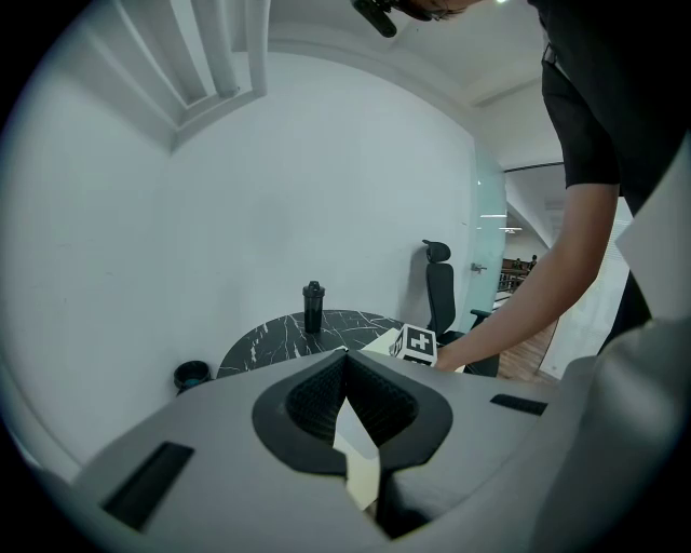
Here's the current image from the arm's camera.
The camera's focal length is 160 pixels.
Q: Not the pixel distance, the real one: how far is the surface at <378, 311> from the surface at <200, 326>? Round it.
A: About 1.26 m
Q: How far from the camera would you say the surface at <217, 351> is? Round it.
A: About 0.88 m
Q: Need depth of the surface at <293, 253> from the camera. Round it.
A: About 0.94 m
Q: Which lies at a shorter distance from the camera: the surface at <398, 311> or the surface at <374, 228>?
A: The surface at <374, 228>
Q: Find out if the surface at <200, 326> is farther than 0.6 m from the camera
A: Yes
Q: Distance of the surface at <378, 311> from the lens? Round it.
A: About 1.23 m
